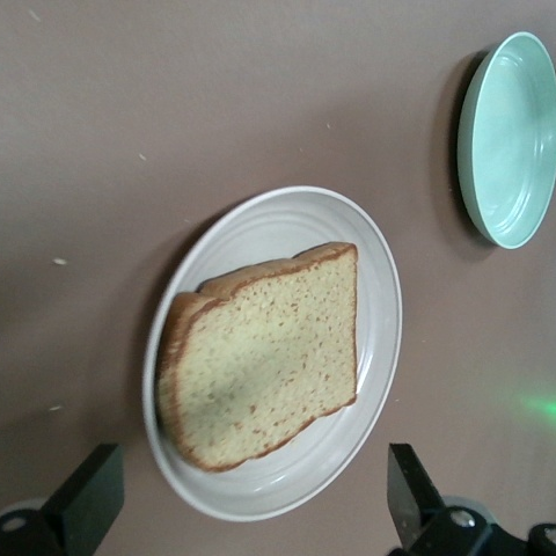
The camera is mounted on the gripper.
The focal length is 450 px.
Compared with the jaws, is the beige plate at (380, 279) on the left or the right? Pretty sure it's right.
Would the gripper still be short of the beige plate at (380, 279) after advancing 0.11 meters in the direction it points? Yes.
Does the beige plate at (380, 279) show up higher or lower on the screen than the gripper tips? In the picture, the beige plate at (380, 279) appears higher than the gripper tips.
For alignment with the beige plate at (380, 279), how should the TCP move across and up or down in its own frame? It's 0.080 meters to the right and 0.050 meters up.
